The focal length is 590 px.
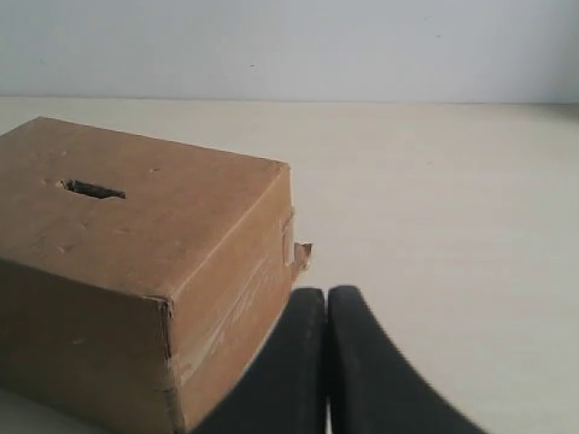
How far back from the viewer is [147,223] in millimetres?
310

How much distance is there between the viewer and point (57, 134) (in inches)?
15.77

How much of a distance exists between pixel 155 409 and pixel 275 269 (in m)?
0.109

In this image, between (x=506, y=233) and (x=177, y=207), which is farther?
(x=506, y=233)

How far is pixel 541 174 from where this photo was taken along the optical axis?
539 millimetres

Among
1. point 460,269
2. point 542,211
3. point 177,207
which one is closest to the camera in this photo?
point 177,207

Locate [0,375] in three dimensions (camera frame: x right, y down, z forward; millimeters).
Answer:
(-163, 89, 357)

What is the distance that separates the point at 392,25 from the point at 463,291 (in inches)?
13.15

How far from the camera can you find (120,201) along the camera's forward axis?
328 millimetres

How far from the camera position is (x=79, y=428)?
34.3 cm

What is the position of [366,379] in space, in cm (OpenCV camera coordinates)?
(1.1, 2.2, 8.4)

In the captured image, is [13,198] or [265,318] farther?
[265,318]

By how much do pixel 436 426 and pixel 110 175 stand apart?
31.1 centimetres

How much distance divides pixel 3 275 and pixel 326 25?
446 millimetres

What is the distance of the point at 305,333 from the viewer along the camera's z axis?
9.7cm

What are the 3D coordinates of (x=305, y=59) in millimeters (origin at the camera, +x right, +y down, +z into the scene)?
(18, -178, 659)

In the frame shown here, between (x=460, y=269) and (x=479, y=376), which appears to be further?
(x=460, y=269)

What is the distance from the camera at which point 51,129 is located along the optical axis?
40.8 cm

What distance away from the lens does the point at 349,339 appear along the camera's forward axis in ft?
0.312

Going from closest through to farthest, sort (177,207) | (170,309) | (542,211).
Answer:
(170,309) < (177,207) < (542,211)

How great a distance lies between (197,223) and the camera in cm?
30.9

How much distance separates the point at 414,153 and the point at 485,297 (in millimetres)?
205

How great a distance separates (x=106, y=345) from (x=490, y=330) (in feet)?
0.761
